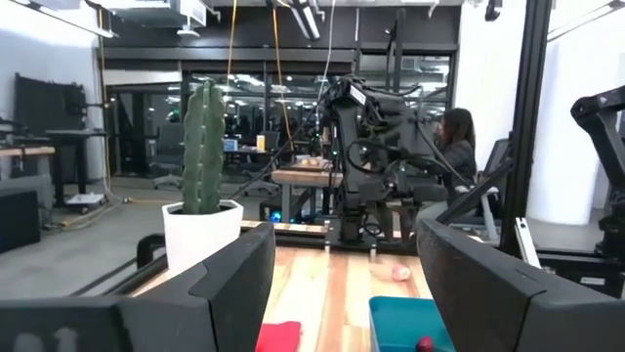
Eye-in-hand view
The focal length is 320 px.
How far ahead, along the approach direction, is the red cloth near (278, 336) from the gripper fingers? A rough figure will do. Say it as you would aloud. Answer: Twenty-three centimetres.
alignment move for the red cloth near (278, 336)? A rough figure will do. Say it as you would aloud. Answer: Left: six centimetres, then down: twenty-nine centimetres.
